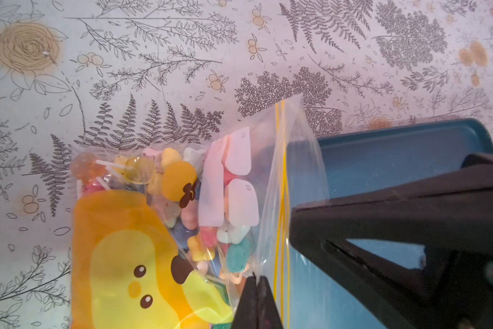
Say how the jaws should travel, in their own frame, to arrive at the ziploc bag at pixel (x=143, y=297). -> The TCP reaches the ziploc bag at pixel (x=143, y=297) after a tool-frame translation of 0.073 meters left, 0.037 meters down and 0.017 meters forward.
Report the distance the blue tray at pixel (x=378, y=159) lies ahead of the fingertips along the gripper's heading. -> Along the tool axis, the blue tray at pixel (x=378, y=159) sits beyond the tool tip by 0.157 meters.
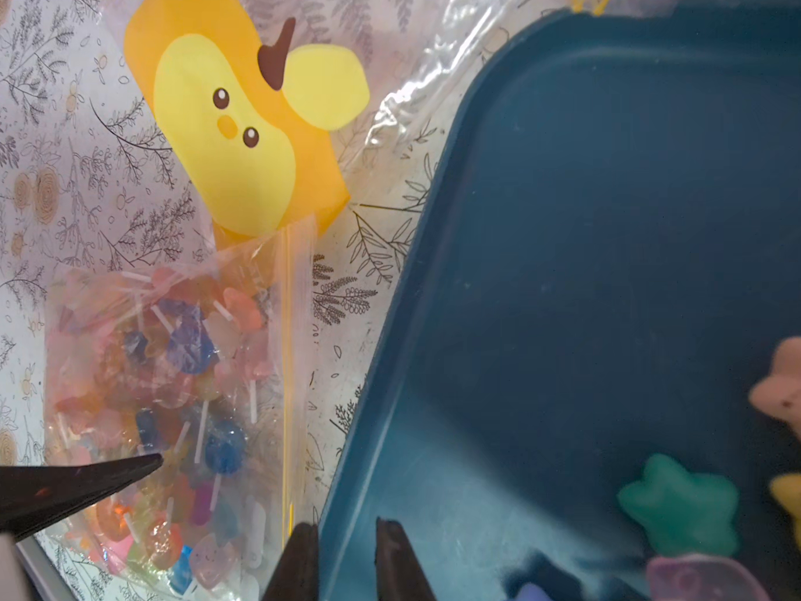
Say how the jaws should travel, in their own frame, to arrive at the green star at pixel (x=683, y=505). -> The TCP reaches the green star at pixel (x=683, y=505) after a tool-frame translation of 0.085 meters right, 0.006 meters up and 0.007 meters forward.
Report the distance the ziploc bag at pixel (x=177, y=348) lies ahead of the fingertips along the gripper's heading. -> Along the tool axis, the ziploc bag at pixel (x=177, y=348) sits beyond the tool tip by 0.109 meters.
